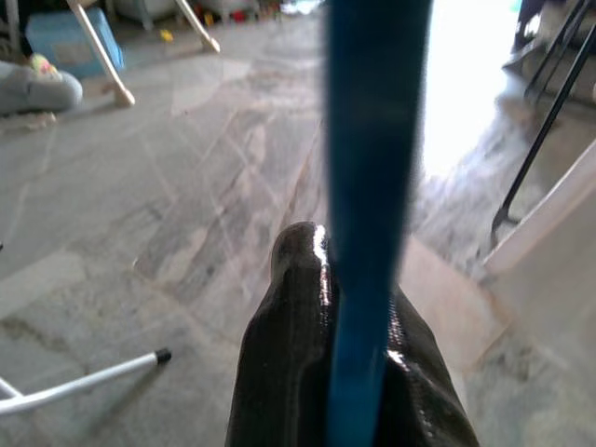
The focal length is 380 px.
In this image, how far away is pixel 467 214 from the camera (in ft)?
3.472

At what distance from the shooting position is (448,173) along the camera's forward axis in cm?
117.2

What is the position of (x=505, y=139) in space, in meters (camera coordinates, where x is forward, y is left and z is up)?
(1.290, -0.700, 0.288)

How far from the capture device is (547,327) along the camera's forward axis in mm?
848

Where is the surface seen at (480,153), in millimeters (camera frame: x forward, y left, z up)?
(1240, -592, 231)

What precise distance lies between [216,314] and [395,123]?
83.5cm

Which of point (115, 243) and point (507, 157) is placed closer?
point (115, 243)

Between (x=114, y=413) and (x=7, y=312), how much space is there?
374 mm

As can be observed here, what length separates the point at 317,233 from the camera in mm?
86

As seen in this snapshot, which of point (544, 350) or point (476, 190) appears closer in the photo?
point (544, 350)

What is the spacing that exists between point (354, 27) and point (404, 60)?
0.010 metres

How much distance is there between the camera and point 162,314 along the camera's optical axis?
845 millimetres

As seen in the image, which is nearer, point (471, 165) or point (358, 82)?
point (358, 82)

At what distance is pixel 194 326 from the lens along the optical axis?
0.826 m

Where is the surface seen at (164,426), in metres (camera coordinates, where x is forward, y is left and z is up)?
(0.695, 0.253, -0.376)

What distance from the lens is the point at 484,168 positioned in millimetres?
1192

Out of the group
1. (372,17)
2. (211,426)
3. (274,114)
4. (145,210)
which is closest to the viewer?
(372,17)

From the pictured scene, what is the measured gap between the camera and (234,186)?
1.106 m

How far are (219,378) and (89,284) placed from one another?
0.399 m

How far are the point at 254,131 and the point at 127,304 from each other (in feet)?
2.271

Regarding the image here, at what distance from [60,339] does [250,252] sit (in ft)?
1.492

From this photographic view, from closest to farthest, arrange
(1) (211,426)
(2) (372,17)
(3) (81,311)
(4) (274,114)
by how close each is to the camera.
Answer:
(2) (372,17) < (1) (211,426) < (3) (81,311) < (4) (274,114)

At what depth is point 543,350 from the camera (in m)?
0.812
